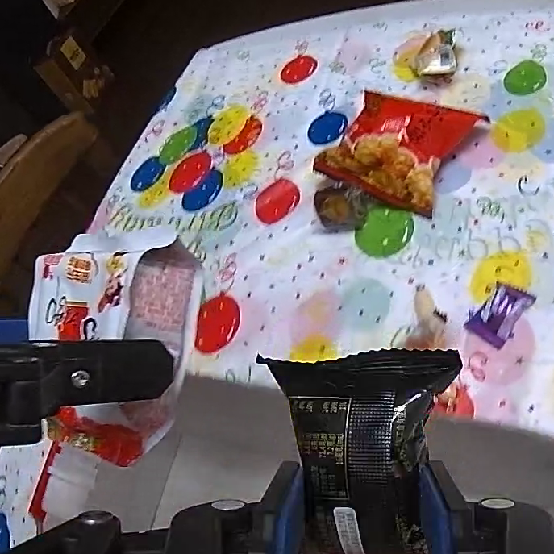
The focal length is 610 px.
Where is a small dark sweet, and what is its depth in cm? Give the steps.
Position in the image: (339, 206)
Opposite edges: (314, 197), (364, 219)
Size in pixels = √((364 - 314)² + (219 - 197)²) = 55 px
Real size ≈ 4.0 cm
Distance = focal length × real size / size in pixels = 610 × 4.0 / 55 = 44.4 cm
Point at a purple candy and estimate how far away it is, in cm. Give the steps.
Position in the image: (498, 311)
Opposite edges: (481, 340), (515, 287)
Size in pixels = √((515 - 481)² + (340 - 287)²) = 63 px
Real size ≈ 4.1 cm
Distance = focal length × real size / size in pixels = 610 × 4.1 / 63 = 39.7 cm
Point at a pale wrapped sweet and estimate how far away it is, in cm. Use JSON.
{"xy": [427, 321], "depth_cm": 38.6}
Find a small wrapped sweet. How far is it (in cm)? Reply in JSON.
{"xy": [432, 52], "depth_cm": 47.8}
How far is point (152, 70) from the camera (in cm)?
213.3
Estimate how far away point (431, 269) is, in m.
0.411
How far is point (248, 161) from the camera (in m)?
0.528
